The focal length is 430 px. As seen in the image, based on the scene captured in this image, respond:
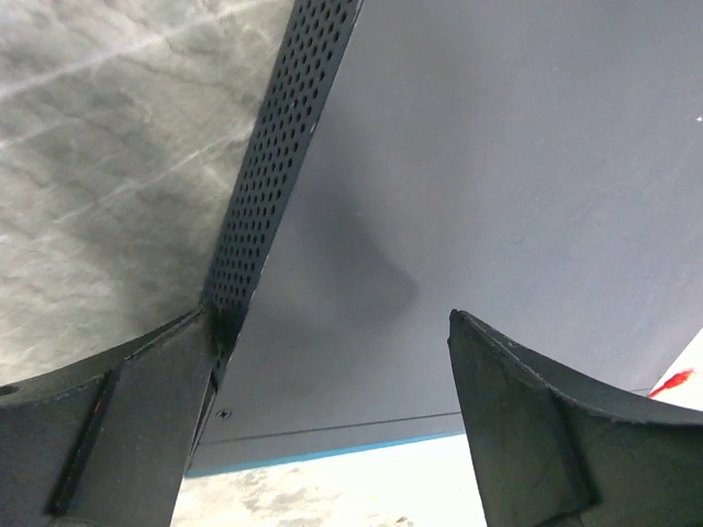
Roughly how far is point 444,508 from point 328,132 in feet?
1.449

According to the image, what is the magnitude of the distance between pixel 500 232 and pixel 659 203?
0.120 m

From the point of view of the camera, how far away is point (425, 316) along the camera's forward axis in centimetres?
18.1

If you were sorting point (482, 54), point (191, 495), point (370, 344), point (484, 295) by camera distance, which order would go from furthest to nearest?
point (191, 495)
point (484, 295)
point (370, 344)
point (482, 54)

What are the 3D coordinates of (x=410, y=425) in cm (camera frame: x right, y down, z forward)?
(3.1, 8.3, 22.2)

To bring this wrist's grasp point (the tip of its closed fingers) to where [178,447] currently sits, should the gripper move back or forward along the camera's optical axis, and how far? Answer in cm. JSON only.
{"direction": "back", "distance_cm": 3.3}

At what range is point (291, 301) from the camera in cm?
14.3

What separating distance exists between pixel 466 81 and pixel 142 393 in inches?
4.86

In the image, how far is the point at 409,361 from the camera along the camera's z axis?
192mm

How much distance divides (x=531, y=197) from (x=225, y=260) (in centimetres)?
12.3

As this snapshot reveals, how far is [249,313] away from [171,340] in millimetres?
29

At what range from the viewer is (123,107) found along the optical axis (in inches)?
5.06

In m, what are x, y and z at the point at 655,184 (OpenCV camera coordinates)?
(0.156, -0.042, 0.217)

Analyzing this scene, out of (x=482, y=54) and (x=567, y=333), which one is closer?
(x=482, y=54)

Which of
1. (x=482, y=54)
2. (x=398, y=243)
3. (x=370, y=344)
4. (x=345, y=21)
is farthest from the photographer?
(x=370, y=344)

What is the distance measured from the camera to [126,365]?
91 mm

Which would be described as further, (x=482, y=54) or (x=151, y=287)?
(x=151, y=287)

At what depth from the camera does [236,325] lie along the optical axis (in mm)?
141

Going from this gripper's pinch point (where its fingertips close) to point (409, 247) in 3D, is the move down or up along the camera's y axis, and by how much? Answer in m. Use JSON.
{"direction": "up", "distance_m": 0.024}

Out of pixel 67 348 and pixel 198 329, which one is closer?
pixel 198 329

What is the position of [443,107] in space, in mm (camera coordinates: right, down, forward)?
(29, -49, 132)

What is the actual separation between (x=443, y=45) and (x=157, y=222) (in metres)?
0.110

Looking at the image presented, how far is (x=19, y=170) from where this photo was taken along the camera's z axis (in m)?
0.125

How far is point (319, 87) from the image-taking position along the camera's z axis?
0.116m

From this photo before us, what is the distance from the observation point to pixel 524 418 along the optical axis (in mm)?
86

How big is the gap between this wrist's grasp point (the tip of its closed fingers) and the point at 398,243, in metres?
0.035

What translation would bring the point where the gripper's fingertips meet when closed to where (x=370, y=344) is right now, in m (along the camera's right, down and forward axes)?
(0.014, 0.014, 0.024)
